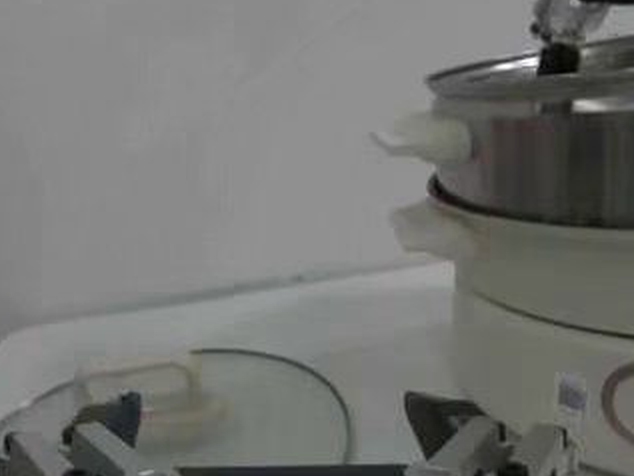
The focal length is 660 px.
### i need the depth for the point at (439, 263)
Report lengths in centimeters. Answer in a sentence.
The distance from the camera to the point at (439, 263) is 75.6 centimeters.

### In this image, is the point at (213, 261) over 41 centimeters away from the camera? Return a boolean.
True

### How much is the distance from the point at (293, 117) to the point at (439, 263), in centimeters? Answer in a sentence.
The segment joining the point at (293, 117) and the point at (439, 263) has a length of 23.0 centimeters.

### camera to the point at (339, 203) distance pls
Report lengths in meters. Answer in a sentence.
The depth of the point at (339, 203) is 0.736 meters.

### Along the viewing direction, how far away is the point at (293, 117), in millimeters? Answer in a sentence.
In camera coordinates, the point at (293, 117) has a depth of 706 millimeters.

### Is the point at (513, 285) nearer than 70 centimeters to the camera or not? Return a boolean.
True

